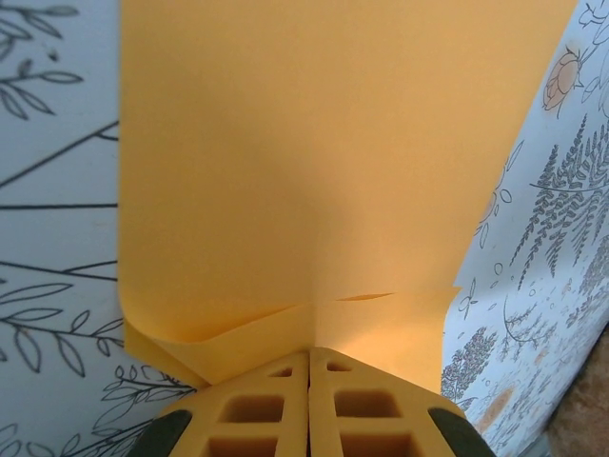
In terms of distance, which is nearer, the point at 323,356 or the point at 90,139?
the point at 90,139

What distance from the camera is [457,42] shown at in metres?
0.077

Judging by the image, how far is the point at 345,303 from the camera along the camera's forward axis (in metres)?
0.091

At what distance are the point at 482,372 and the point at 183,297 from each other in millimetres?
185

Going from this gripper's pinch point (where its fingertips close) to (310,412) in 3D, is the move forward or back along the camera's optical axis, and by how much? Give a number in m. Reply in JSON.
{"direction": "back", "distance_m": 0.031}

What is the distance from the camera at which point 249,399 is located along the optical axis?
0.071 meters

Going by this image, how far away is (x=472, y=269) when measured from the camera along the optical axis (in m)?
0.131

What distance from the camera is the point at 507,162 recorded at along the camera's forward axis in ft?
0.373

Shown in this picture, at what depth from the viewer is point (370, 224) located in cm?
8.4

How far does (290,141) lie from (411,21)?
3.2 cm

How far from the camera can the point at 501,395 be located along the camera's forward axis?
0.794ft

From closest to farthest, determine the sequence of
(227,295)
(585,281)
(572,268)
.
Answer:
(227,295)
(572,268)
(585,281)

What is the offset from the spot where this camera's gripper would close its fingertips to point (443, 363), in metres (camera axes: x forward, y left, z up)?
(0.060, -0.057, -0.020)

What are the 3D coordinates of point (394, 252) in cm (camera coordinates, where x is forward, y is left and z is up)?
(9.4, -2.4, -0.6)

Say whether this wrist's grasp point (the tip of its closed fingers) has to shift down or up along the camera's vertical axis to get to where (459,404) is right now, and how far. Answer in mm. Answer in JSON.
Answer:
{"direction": "down", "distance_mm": 55}

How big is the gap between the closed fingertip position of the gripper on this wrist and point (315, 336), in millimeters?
10

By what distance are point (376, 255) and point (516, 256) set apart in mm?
93

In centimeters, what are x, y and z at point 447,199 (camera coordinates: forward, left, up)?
(10.0, -3.9, 0.8)

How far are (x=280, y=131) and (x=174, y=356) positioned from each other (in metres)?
0.044

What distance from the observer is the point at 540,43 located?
9.6 cm

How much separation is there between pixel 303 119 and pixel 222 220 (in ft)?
0.071

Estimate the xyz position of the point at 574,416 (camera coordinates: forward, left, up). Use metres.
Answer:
(0.422, -0.311, -0.213)

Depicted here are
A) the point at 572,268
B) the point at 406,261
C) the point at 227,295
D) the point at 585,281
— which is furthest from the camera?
the point at 585,281

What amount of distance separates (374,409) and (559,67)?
110mm

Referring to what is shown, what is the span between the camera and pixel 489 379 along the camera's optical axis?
20.7cm

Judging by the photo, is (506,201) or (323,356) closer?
(323,356)

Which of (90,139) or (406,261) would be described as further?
(406,261)
